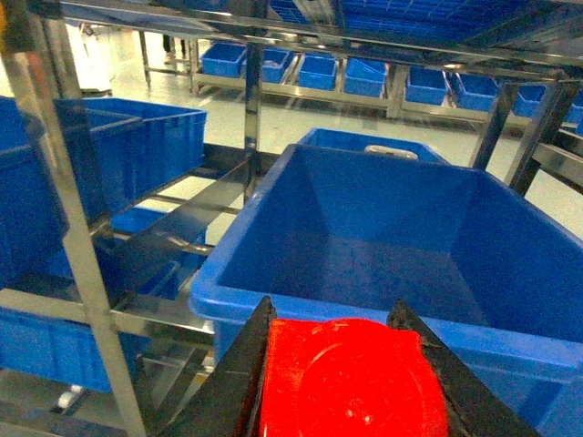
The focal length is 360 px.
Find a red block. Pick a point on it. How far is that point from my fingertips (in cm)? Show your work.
Where the fingertips would meet: pixel (330, 307), depth ≈ 10.1 cm
Red block: pixel (347, 377), depth ≈ 6.5 cm
Ahead = object depth - fingertip depth = 6.5 - 10.1 = -3.6 cm
Right of the fingertips ≈ 0.0 cm
Down from the fingertips ≈ 0.4 cm
Total distance = √(ahead² + right² + down²) = √((-3.6)² + 0.0² + 0.4²) = 3.6 cm
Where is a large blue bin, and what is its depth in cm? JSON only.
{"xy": [321, 137], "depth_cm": 103.4}
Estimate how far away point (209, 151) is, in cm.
113.8
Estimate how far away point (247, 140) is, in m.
1.082
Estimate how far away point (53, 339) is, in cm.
73.9
